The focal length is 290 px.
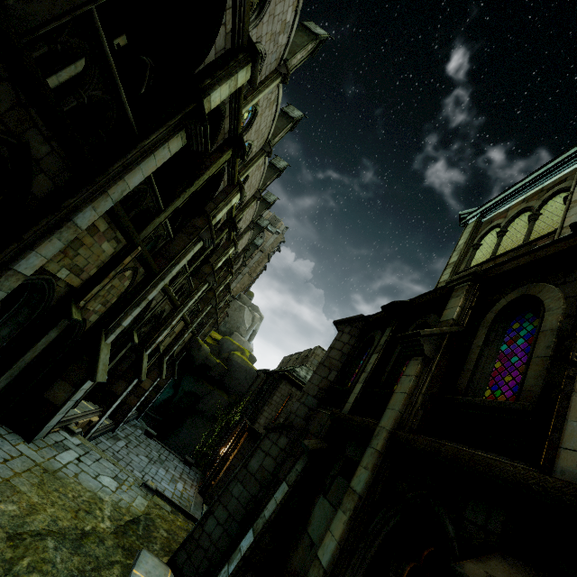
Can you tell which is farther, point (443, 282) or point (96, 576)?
point (443, 282)

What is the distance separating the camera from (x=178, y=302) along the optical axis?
54.2 ft

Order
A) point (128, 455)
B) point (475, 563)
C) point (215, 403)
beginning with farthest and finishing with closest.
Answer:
point (215, 403), point (128, 455), point (475, 563)

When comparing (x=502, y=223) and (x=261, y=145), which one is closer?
(x=502, y=223)

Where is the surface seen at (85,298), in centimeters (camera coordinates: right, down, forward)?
(-584, 30, 829)

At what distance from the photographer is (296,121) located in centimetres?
2383

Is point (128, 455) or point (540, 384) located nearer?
point (540, 384)

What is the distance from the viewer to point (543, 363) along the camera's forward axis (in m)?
3.55

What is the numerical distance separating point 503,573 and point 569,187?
28.8 ft

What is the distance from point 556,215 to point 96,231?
509 inches

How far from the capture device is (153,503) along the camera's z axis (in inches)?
423

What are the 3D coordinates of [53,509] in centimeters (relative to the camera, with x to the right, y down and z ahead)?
(-603, 568, 741)

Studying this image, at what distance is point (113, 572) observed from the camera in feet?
21.9

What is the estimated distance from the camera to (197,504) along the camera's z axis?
18.4 metres

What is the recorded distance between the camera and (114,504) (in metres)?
9.21

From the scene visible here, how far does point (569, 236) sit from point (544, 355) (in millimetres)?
1971

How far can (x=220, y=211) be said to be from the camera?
13.0 m

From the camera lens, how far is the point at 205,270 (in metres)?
18.1

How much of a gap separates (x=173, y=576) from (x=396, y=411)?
789 cm

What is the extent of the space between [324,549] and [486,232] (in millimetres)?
9943

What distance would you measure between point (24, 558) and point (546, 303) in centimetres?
1040

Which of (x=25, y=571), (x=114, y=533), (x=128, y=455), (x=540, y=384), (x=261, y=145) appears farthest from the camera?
(x=261, y=145)

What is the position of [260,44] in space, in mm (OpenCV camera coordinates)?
(-1337, -11478, 13578)
